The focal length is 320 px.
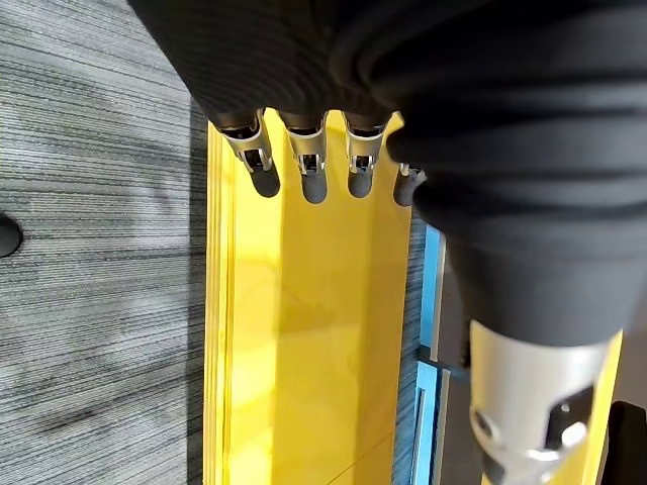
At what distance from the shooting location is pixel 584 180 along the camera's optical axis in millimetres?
46

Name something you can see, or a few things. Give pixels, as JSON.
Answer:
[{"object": "yellow shelf", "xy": [303, 332]}]

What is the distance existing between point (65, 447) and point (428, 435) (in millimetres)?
946

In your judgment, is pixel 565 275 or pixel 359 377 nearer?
pixel 565 275

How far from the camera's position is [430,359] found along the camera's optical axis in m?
0.993

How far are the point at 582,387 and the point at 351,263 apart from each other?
481mm

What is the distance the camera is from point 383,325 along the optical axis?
64.1cm

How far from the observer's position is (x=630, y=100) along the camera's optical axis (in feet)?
0.135

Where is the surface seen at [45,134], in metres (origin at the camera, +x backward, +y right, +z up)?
(-0.390, -0.350, 0.155)

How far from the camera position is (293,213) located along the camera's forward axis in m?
0.438

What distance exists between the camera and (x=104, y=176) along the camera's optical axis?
1.426 feet

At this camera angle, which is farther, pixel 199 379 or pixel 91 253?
pixel 199 379

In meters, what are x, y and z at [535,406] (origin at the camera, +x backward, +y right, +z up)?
(-0.063, 0.040, -0.029)

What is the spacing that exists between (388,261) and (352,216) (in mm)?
150

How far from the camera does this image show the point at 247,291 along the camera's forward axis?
15.45 inches

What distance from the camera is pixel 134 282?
1.551 feet

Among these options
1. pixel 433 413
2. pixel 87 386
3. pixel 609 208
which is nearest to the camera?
pixel 609 208
